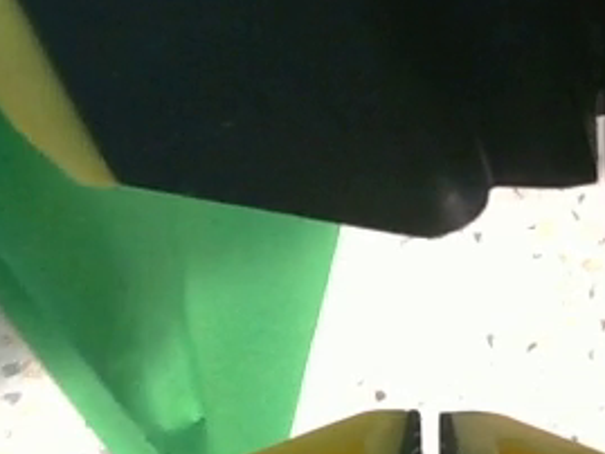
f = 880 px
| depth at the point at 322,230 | 13.7cm |
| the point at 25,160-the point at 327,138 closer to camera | the point at 327,138 |
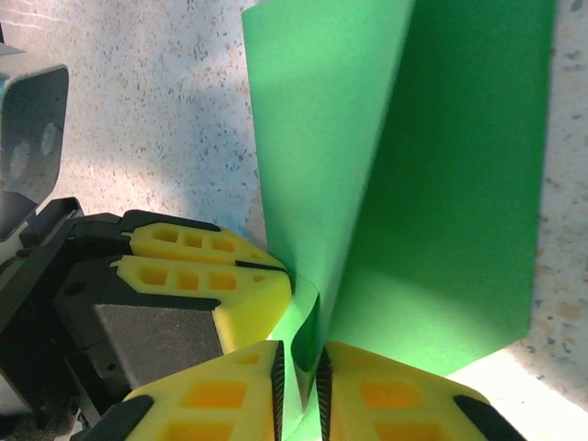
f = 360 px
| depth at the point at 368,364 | 7.4cm |
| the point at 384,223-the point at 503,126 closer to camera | the point at 503,126 |
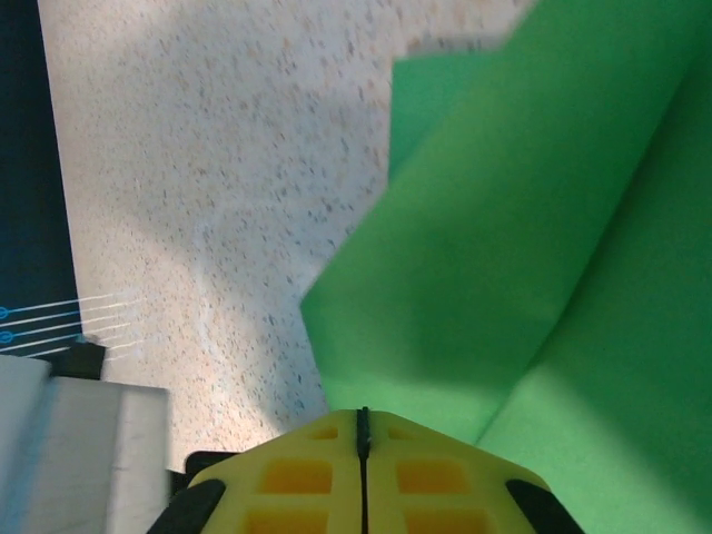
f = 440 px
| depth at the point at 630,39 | 7.0cm |
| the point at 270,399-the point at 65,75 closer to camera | the point at 270,399 |
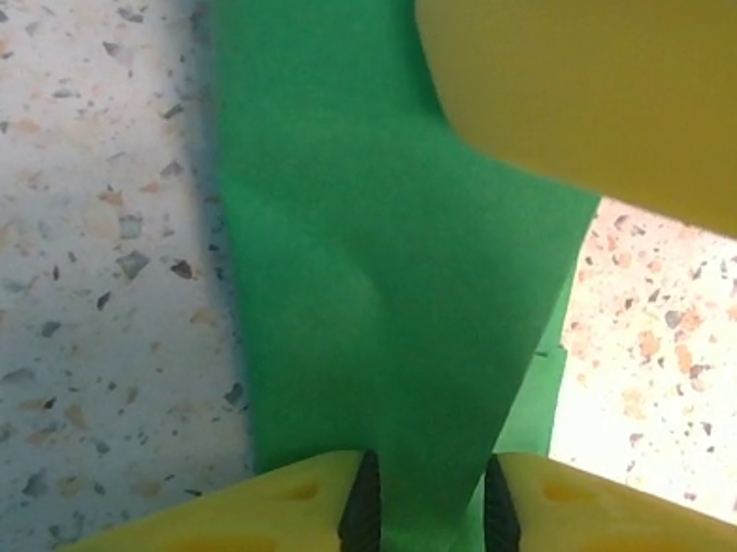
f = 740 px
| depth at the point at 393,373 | 8.8cm |
